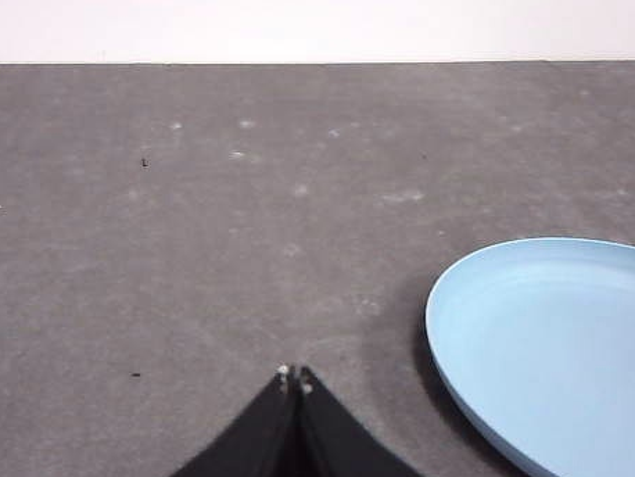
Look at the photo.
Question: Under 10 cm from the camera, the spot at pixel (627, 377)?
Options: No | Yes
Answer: No

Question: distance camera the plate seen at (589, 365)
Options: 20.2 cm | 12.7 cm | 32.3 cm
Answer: 32.3 cm

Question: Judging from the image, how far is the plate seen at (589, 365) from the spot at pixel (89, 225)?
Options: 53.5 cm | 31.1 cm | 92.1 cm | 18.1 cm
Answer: 31.1 cm

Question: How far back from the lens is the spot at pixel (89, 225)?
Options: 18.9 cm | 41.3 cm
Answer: 41.3 cm

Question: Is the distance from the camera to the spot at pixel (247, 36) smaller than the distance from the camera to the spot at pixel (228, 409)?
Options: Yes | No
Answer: No

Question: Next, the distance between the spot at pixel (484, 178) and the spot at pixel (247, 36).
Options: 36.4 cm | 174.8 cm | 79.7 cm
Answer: 36.4 cm

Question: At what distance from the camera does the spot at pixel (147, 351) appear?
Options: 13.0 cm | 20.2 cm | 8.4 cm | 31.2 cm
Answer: 31.2 cm

